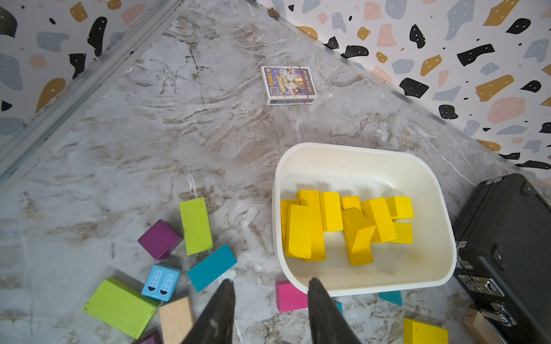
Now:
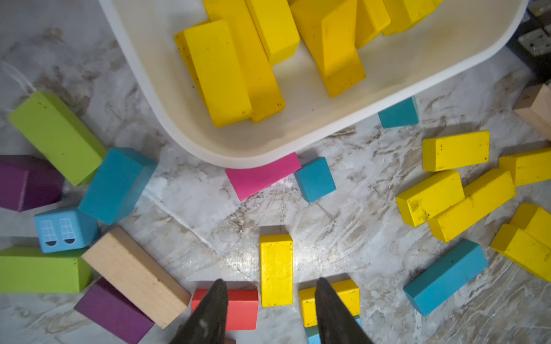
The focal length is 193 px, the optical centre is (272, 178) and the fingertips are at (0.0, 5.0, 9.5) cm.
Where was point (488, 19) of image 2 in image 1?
[438, 260]
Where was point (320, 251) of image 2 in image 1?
out of view
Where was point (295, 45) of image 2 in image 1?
[339, 230]
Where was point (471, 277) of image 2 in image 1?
out of view
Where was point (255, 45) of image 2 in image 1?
[319, 222]
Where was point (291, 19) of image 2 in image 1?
[341, 219]
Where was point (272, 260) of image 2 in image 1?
out of view
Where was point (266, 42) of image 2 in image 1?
[326, 224]
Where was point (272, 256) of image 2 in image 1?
out of view
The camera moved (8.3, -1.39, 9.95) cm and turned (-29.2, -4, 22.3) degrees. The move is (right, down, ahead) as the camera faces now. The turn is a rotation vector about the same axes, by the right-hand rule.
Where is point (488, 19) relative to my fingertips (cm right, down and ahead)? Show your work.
Same point in image 1: (438, 260)
Lens distortion: small, but non-square pixels can throw off triangulation
Depth ≈ 13.2 cm
Right of the camera ≈ 14.7 cm
Down from the camera ≈ -10.2 cm
Offset = (right, down, depth) - fingertips = (14.7, -10.2, 13.2) - (0.0, 5.0, 9.5) = (14.7, -15.2, 3.7) cm
Between the fingers? no
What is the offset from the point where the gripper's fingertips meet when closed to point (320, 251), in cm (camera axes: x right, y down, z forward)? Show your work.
Same point in image 1: out of view, so can't triangulate
Depth ≈ 19.5 cm
Right of the camera ≈ 4.9 cm
Down from the camera ≈ 6.8 cm
Offset = (right, down, depth) - fingertips = (4.9, 6.8, 19.5) - (0.0, 5.0, 9.5) = (4.9, 1.8, 10.0) cm
Between the fingers? no
